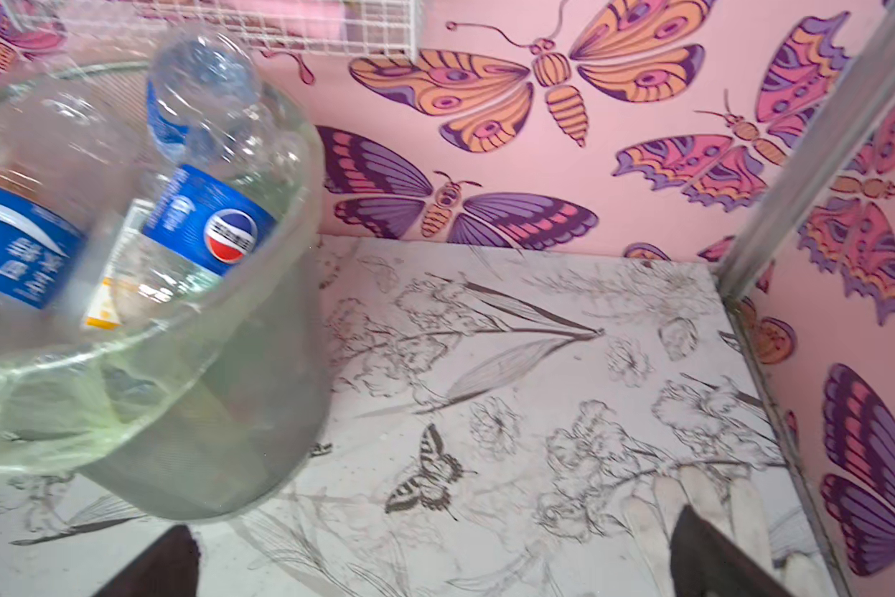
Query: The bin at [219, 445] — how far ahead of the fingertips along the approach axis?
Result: approx. 19.5 centimetres
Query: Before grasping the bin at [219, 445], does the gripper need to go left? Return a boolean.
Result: true
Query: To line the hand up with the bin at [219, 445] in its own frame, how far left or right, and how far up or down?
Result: 15.5 centimetres left, then 16.5 centimetres down
